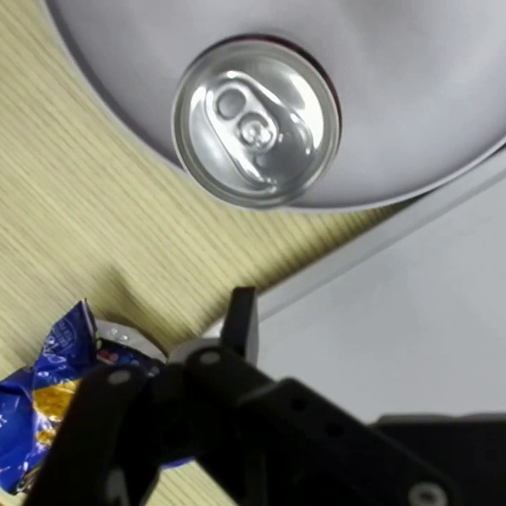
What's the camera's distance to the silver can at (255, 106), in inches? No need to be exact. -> 6 in, roughly.
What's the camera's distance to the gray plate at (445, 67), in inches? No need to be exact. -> 10 in, roughly.
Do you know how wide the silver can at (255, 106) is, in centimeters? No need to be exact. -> 5 cm
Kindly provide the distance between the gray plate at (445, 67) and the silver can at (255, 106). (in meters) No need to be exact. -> It comes to 0.14 m.
